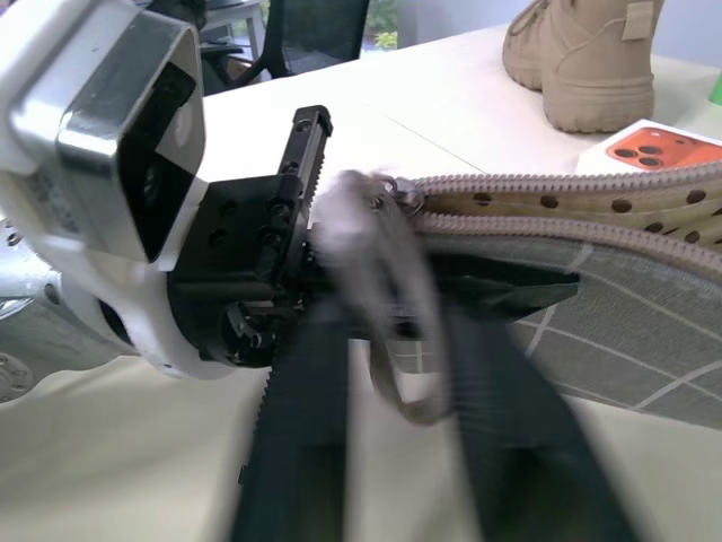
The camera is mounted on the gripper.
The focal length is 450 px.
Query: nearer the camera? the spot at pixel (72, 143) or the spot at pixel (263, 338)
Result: The spot at pixel (72, 143).
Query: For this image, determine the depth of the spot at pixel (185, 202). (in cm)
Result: 11.8cm.
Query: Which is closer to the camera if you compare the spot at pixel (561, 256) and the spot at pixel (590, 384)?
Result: The spot at pixel (561, 256).
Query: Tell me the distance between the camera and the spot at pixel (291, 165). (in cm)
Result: 12.2cm.
